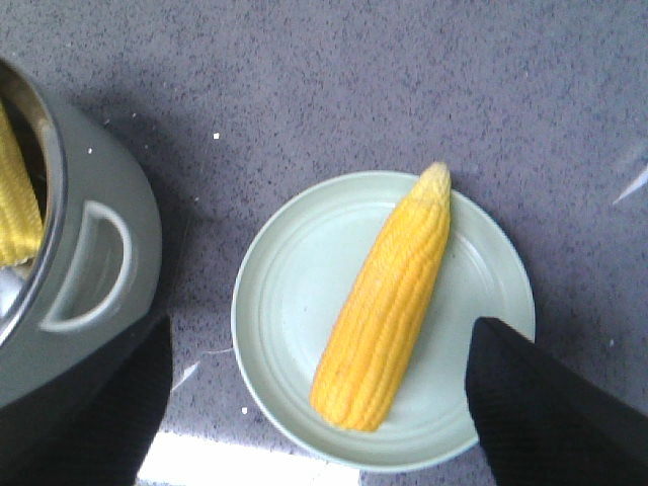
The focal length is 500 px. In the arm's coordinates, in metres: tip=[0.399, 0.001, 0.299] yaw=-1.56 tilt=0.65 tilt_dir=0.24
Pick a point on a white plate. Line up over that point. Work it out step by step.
White plate: pixel (302, 262)
Spot straight below the gripper: (372, 358)
Gap right in the picture ~ -0.052 m
Gap up in the picture ~ 0.068 m
Picture right, in the arm's axes = (cos(yaw), sin(yaw)) = (cos(-1.56), sin(-1.56)) = (0.011, -1.000)
Picture up, in the arm's axes = (-sin(yaw), cos(yaw)) = (1.000, 0.011)
Move = gap right * picture right + gap up * picture up = -0.052 * (0.011, -1.000) + 0.068 * (1.000, 0.011) = (0.067, 0.053) m
Target = tip + move = (0.399, 0.001) + (0.067, 0.053) = (0.466, 0.054) m
Distance to move = sqrt(0.067**2 + 0.053**2) = 0.085 m
Lined up before the move (within 0.02 m)? 0.085 >= 0.02, so no
